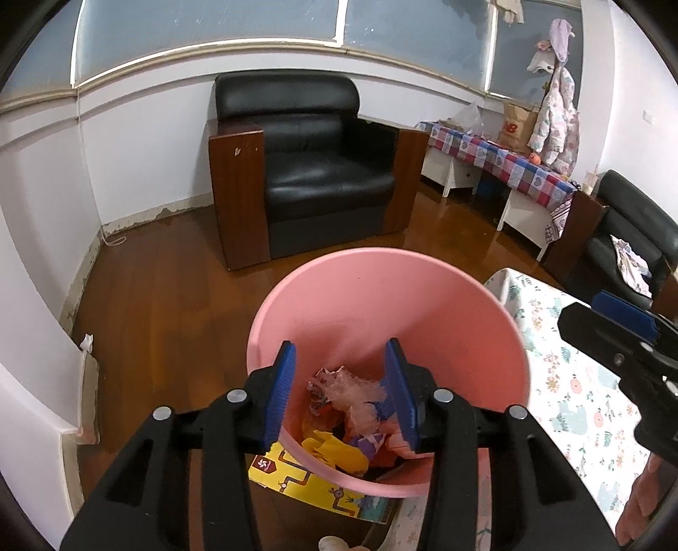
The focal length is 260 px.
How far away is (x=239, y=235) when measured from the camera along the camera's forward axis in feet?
2.942

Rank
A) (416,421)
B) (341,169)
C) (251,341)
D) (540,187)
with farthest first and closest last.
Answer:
1. (540,187)
2. (341,169)
3. (251,341)
4. (416,421)

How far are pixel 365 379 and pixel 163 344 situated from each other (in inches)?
27.73

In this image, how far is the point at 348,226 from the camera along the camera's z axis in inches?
43.71

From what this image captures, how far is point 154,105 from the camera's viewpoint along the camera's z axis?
87.9 cm

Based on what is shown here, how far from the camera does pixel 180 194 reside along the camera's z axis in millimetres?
1313

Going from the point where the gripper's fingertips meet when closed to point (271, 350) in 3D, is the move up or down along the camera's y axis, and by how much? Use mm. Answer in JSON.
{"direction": "down", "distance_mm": 21}

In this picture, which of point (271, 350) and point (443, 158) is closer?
point (271, 350)

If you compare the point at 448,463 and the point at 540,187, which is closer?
the point at 448,463

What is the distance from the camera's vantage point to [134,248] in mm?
1064

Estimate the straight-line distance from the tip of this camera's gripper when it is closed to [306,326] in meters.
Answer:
0.134

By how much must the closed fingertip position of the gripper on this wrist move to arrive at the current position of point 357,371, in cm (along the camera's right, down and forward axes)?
(2.6, 9.9, 23.3)

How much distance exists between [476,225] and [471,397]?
1581 millimetres

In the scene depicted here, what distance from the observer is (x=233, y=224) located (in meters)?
0.857

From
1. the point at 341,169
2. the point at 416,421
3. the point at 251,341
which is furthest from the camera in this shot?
the point at 341,169

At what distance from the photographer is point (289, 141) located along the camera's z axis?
1133mm

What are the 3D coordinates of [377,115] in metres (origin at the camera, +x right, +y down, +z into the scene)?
(0.261, -1.144, 1.554)

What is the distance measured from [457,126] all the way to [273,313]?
2079 millimetres

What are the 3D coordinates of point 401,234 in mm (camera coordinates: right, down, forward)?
(322, -235, 1320)

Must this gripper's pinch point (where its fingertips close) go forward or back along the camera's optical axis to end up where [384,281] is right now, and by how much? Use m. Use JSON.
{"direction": "forward", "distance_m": 0.149}

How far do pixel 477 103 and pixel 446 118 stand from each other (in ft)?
1.499

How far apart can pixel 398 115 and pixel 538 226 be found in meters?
1.242

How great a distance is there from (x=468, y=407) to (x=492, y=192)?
231.2cm

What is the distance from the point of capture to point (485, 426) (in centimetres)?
6.5

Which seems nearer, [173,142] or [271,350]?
[271,350]

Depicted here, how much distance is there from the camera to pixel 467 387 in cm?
23.7

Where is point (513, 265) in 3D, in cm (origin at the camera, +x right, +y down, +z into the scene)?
(96.3, -7.7, 122.0)
